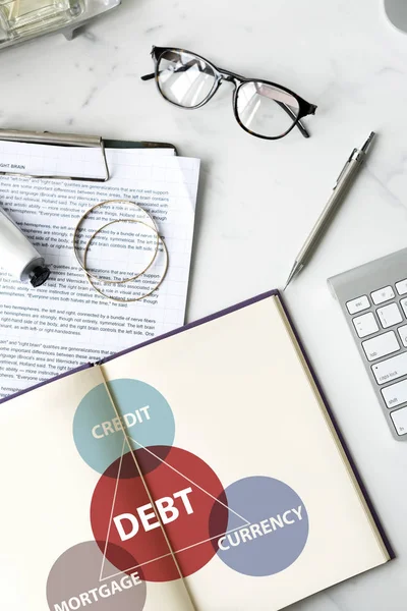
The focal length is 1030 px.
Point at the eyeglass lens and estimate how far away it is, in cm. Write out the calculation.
Location: (266, 109)
Endpoints: (237, 95), (294, 122)
Apparent size = √((294 - 237)² + (122 - 95)²) = 63 px
True size ≈ 4.8 cm
Depth = focal length × true size / apparent size = 1030 × 4.8 / 63 = 78.5 cm
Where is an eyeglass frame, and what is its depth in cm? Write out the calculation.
Location: (237, 86)
Endpoints: (154, 61), (312, 114)
Apparent size = √((312 - 154)² + (114 - 61)²) = 167 px
True size ≈ 12.6 cm
Depth = focal length × true size / apparent size = 1030 × 12.6 / 167 = 77.7 cm
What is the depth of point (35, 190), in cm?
79.0
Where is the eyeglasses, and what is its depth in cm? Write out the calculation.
Location: (247, 94)
Endpoints: (154, 61), (308, 132)
Apparent size = √((308 - 154)² + (132 - 61)²) = 170 px
True size ≈ 13.0 cm
Depth = focal length × true size / apparent size = 1030 × 13.0 / 170 = 78.8 cm
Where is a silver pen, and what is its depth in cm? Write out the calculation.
Location: (332, 207)
Endpoints: (285, 288), (372, 131)
Apparent size = √((372 - 285)² + (288 - 131)²) = 179 px
True size ≈ 13.5 cm
Depth = focal length × true size / apparent size = 1030 × 13.5 / 179 = 77.7 cm
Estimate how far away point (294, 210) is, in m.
0.79
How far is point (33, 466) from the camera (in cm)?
77.0
